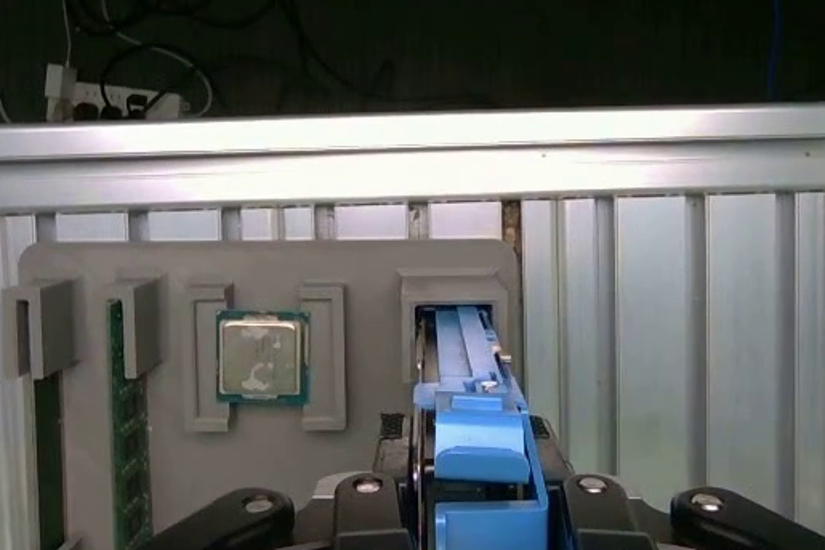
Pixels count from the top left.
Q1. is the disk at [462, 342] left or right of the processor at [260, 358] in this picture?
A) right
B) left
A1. A) right

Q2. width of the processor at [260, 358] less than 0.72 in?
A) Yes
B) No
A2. B) No

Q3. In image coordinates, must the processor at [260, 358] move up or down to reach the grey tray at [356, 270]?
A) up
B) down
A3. A) up

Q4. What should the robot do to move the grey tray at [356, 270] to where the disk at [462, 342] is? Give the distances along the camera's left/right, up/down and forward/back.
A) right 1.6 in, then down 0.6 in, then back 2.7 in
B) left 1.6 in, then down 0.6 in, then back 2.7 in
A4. A) right 1.6 in, then down 0.6 in, then back 2.7 in

